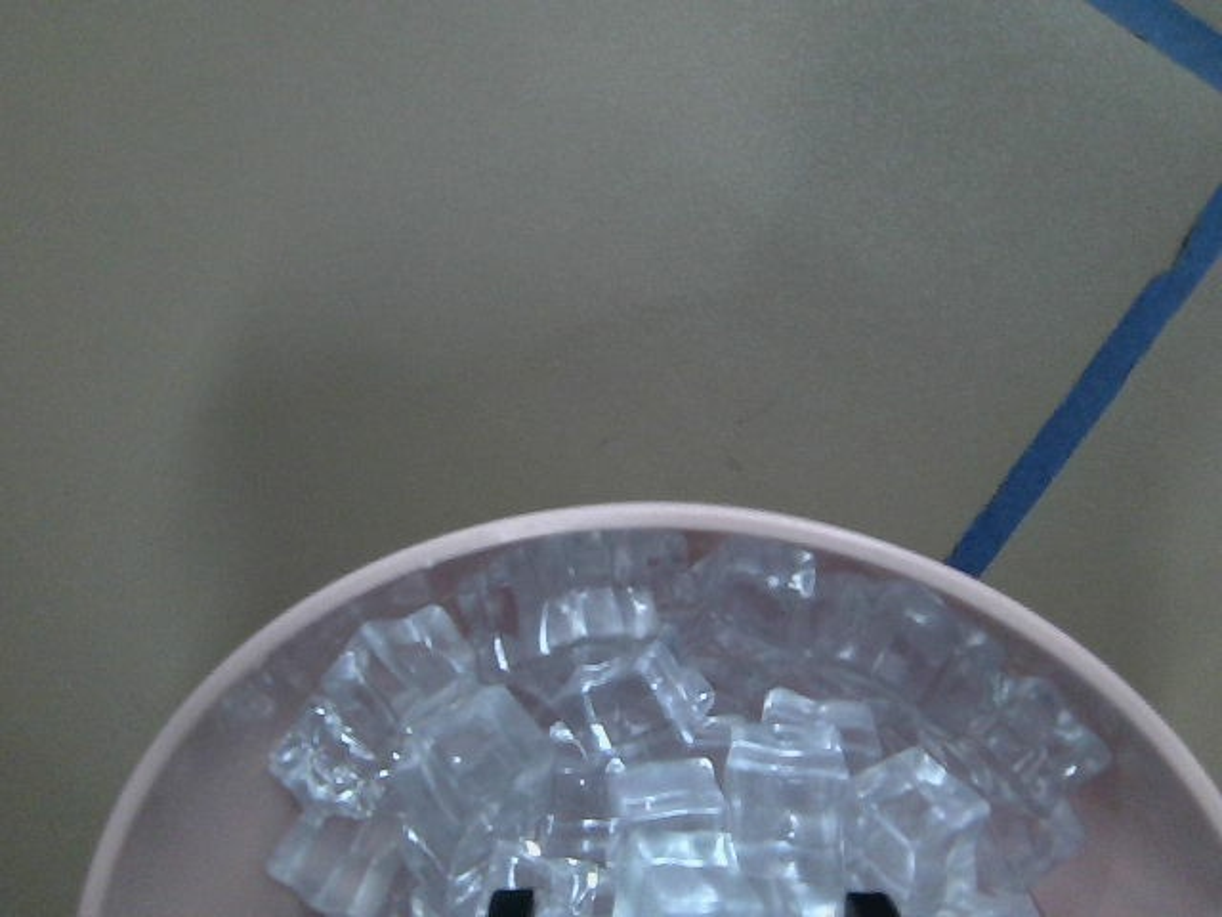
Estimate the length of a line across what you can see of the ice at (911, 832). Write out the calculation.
Actual size ≈ 2.0 cm
Endpoints: (858, 801), (950, 855)
Apparent size = √((950 − 858)² + (855 − 801)²) = 107 px
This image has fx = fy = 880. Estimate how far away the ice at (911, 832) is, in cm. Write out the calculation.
Depth = focal length × actual size / apparent size = 880 × 2.0 / 107 = 16.4 cm
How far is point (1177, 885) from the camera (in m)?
0.15
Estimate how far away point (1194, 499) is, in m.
0.22
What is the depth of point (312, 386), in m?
0.23
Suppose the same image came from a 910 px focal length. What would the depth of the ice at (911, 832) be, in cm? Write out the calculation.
Depth = focal length × actual size / apparent size = 910 × 2.0 / 107 = 17.0 cm
